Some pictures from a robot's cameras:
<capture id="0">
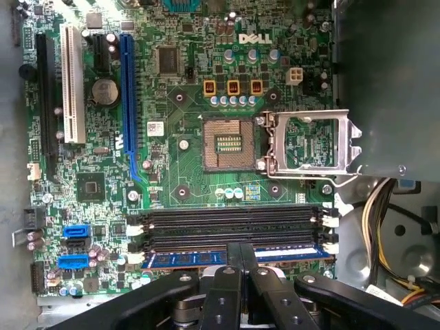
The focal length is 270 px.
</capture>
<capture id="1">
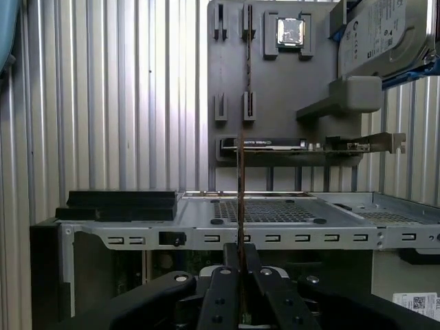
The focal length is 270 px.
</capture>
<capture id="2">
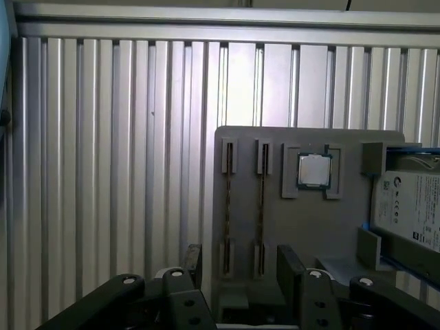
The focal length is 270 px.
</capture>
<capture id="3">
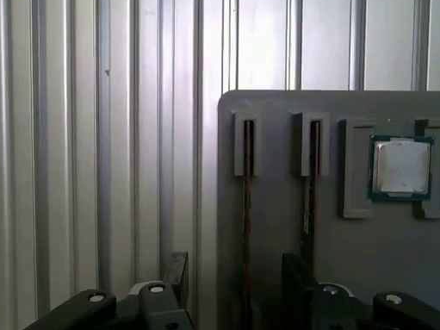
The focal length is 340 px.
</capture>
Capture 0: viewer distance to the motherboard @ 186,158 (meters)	0.22
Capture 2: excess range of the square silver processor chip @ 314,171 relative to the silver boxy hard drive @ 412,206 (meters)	0.05
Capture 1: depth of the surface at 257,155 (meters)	0.36
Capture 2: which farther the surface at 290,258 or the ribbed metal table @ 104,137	ribbed metal table @ 104,137
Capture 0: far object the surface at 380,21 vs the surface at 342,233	surface at 342,233
